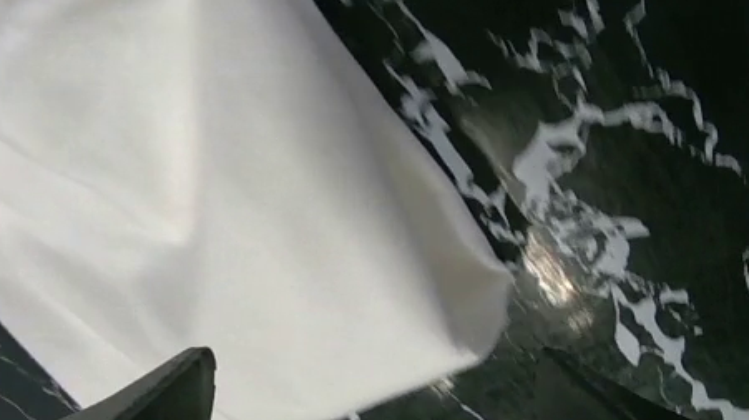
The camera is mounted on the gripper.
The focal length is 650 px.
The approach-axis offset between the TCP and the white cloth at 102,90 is 84 millimeters.
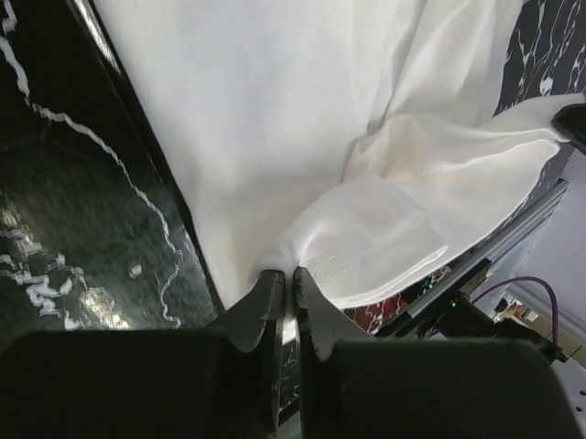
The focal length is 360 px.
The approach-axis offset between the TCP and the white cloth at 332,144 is 62 millimeters.
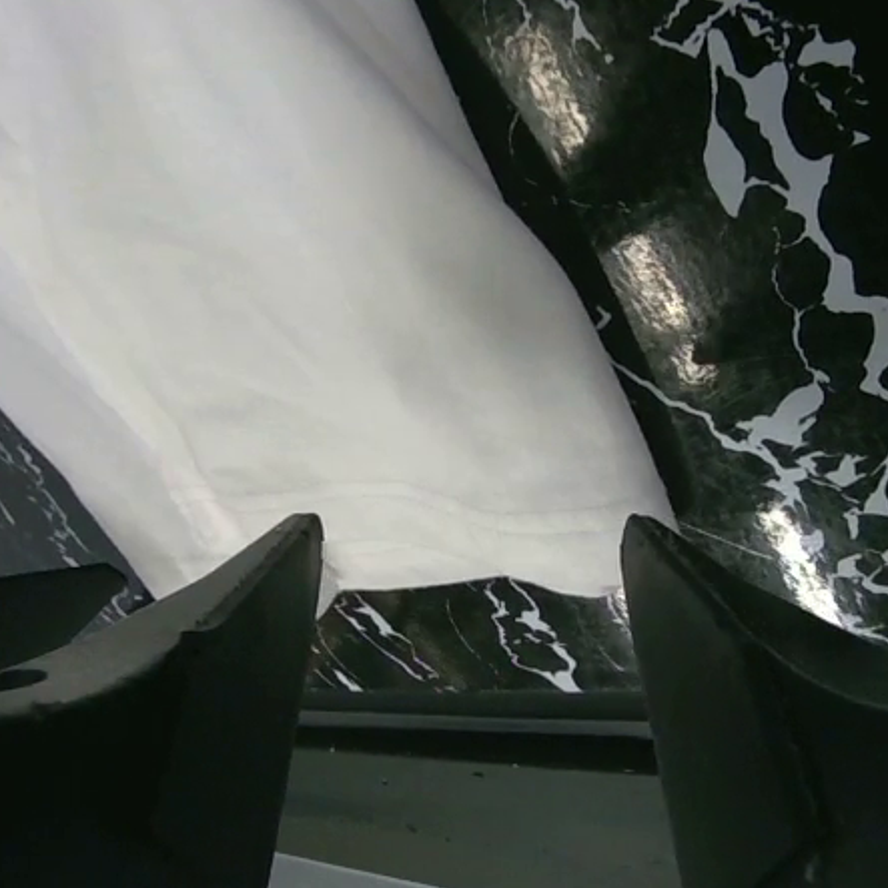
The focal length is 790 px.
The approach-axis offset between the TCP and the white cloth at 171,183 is 84 millimeters.
